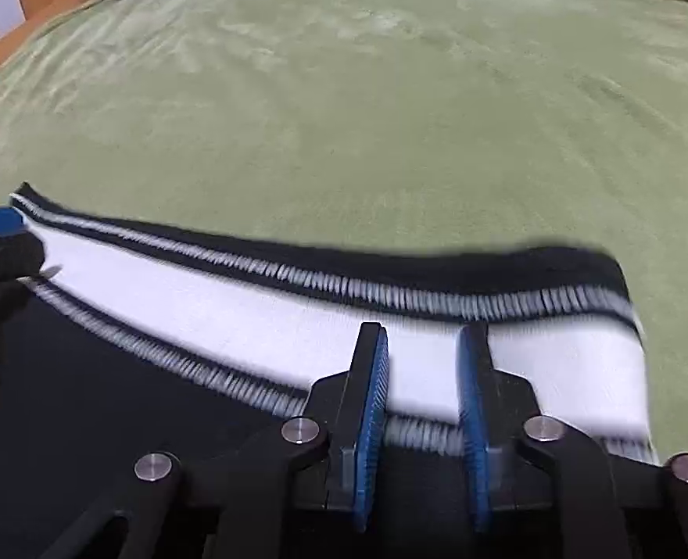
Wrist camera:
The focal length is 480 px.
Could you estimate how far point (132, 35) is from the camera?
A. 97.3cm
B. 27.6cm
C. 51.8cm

C. 51.8cm

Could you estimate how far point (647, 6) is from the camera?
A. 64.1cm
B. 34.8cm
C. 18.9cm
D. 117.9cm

B. 34.8cm

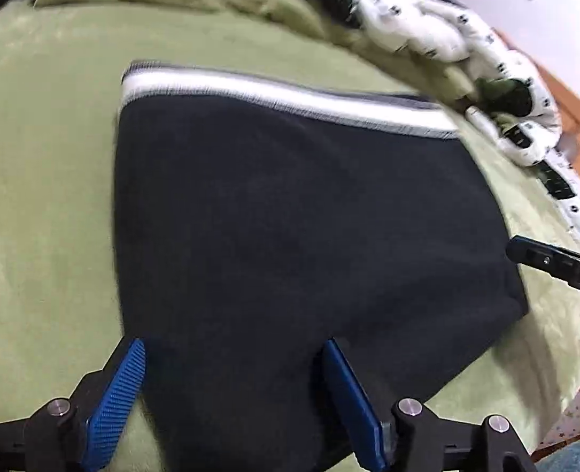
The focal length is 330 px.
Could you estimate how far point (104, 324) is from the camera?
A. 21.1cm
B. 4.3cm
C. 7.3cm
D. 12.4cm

D. 12.4cm

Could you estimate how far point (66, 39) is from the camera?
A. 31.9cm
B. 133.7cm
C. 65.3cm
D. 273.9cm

A. 31.9cm

